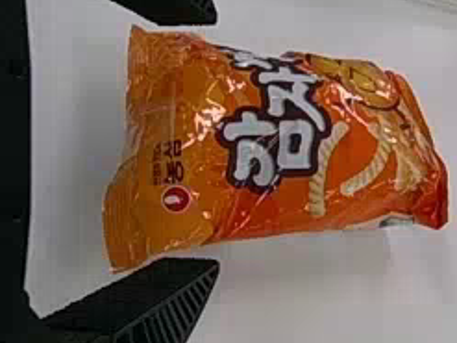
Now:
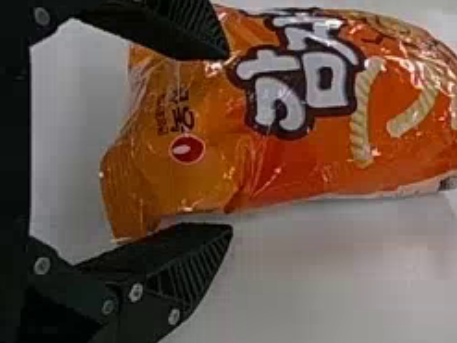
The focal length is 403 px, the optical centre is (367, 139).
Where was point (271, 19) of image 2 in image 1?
[257, 73]
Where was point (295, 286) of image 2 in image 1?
[253, 311]
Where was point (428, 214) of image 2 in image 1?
[372, 249]
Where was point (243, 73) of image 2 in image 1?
[228, 134]
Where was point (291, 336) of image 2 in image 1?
out of view
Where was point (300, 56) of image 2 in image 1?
[277, 122]
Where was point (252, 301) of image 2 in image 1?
[217, 322]
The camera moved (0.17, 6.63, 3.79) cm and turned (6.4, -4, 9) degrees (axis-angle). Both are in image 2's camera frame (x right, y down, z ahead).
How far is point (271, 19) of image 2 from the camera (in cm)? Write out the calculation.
In image 1: (257, 73)
Lens distortion: small
Without the rotation = (257, 73) rotated by (-6.4, 4, -9) degrees = (282, 134)
Disparity in y = 134 - 19 = 115 px
Pixels from centre = 134 - 139 = -5 px
Depth = (focal length * move down - pixels from centre * move ahead) / disparity = (403 * 6.63 - (-5) * 3.79) / 115 = (2671.89 - (-18.95)) / 115 = 2690.84 / 115 = 23.4 cm
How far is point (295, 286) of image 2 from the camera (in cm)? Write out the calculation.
In image 1: (253, 311)
Lens distortion: small
Without the rotation = (253, 311) rotated by (-6.4, 4, -9) degrees = (310, 378)
Disparity in y = 378 - 286 = 92 px
Pixels from centre = 378 - 139 = 239 px
Depth = (focal length * move down - pixels from centre * move ahead) / disparity = (403 * 6.63 - 239 * 3.79) / 92 = (2671.89 - 905.81) / 92 = 1766.08 / 92 = 19.2 cm
